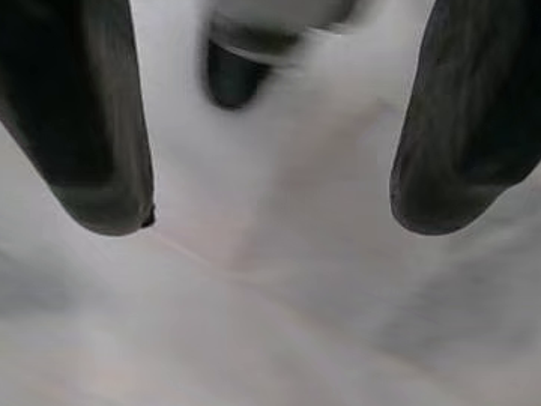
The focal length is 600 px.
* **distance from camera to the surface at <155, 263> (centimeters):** 60.0
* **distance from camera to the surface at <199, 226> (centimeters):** 60.7
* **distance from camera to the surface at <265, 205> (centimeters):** 61.5
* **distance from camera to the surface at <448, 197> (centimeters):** 8.8
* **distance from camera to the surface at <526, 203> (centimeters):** 67.2
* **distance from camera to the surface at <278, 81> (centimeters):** 61.9
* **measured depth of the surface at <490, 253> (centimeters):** 65.4
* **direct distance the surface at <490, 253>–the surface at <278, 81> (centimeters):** 29.5
